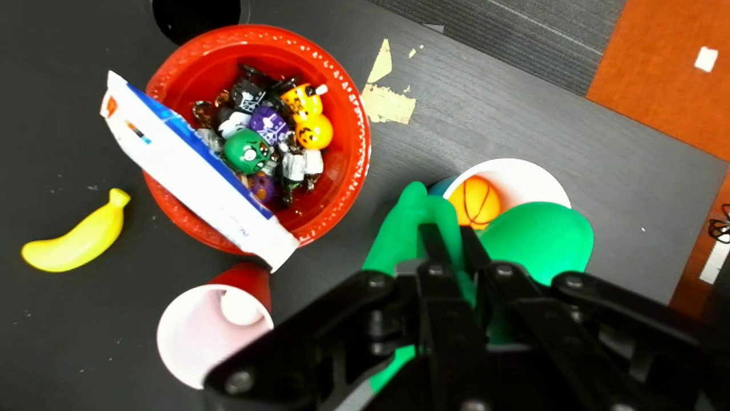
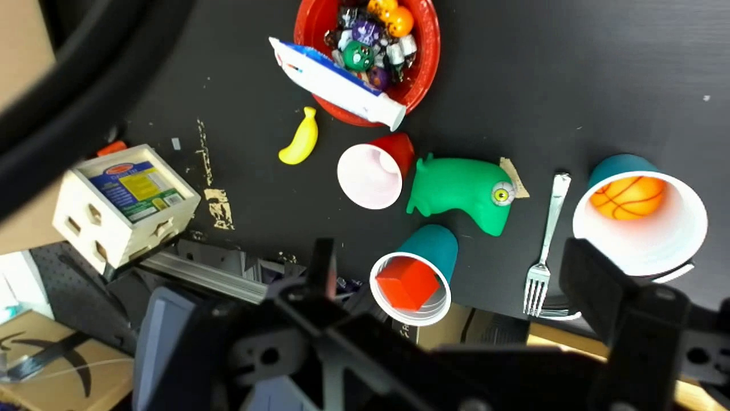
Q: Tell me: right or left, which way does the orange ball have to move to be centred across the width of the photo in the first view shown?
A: Left.
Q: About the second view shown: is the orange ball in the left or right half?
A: Right.
